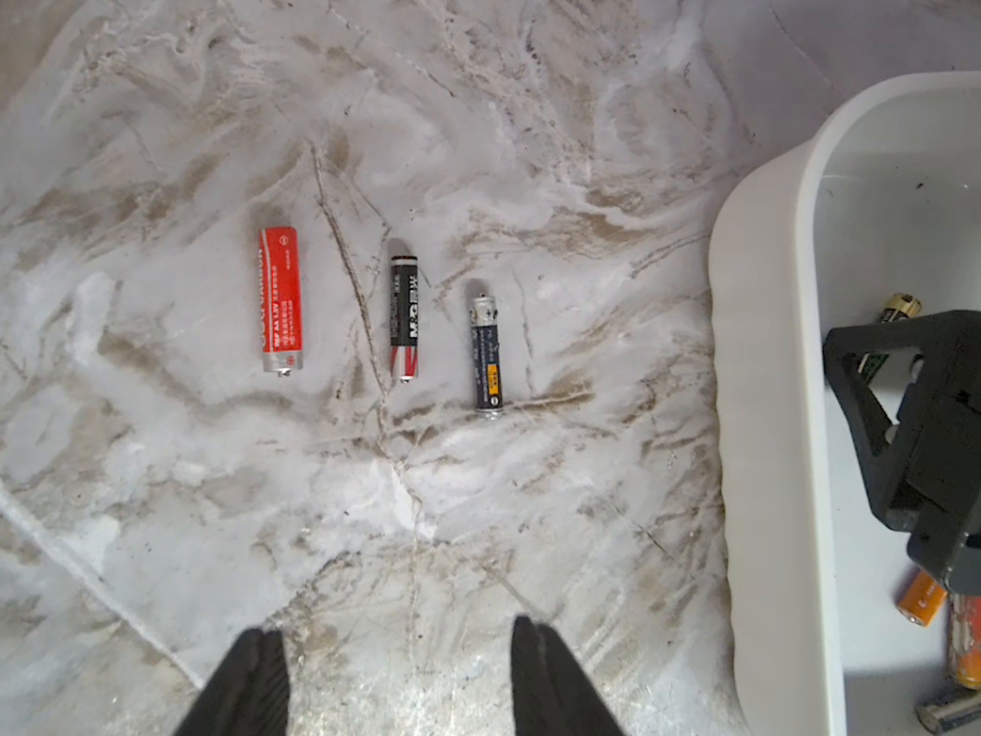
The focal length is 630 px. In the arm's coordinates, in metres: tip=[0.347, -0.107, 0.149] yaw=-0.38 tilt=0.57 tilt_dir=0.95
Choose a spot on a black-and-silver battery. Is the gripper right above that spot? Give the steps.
Black-and-silver battery: pixel (485, 341)
Spot straight below the gripper: (344, 481)
Offset right in the picture ≈ 0.051 m
Offset up in the picture ≈ 0.048 m
Picture right, in the arm's axes = (cos(yaw), sin(yaw)) = (cos(-0.38), sin(-0.38)) = (0.929, -0.371)
Picture up, in the arm's axes = (-sin(yaw), cos(yaw)) = (0.371, 0.929)
Move = offset right × picture right + offset up × picture up = 0.051 × (0.929, -0.371) + 0.048 × (0.371, 0.929) = (0.065, 0.026) m
New position = tip + move = (0.347, -0.107) + (0.065, 0.026) = (0.412, -0.081) m
Distance to move = √(0.065² + 0.026²) = 0.070 m
Lined up (within 0.02 m)? 0.070 ≥ 0.02, so no
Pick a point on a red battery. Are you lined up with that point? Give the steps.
Red battery: pixel (278, 250)
Spot straight below the gripper: (344, 481)
Offset right in the picture ≈ -0.024 m
Offset up in the picture ≈ 0.077 m
Picture right, in the arm's axes = (cos(yaw), sin(yaw)) = (cos(-0.38), sin(-0.38)) = (0.929, -0.371)
Picture up, in the arm's axes = (-sin(yaw), cos(yaw)) = (0.371, 0.929)
Move = offset right × picture right + offset up × picture up = -0.024 × (0.929, -0.371) + 0.077 × (0.371, 0.929) = (0.006, 0.080) m
New position = tip + move = (0.347, -0.107) + (0.006, 0.080) = (0.353, -0.027) m
Distance to move = √(0.006² + 0.080²) = 0.080 m
Lined up (within 0.02 m)? 0.080 ≥ 0.02, so no
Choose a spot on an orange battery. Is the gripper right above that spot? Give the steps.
Orange battery: pixel (912, 608)
Spot straight below the gripper: (344, 481)
Offset right in the picture ≈ 0.225 m
Offset up in the picture ≈ -0.050 m
Picture right, in the arm's axes = (cos(yaw), sin(yaw)) = (cos(-0.38), sin(-0.38)) = (0.929, -0.371)
Picture up, in the arm's axes = (-sin(yaw), cos(yaw)) = (0.371, 0.929)
Move = offset right × picture right + offset up × picture up = 0.225 × (0.929, -0.371) + (-0.050) × (0.371, 0.929) = (0.190, -0.130) m
New position = tip + move = (0.347, -0.107) + (0.190, -0.130) = (0.537, -0.237) m
Distance to move = √(0.190² + (-0.130)²) = 0.230 m
Lined up (within 0.02 m)? 0.230 ≥ 0.02, so no
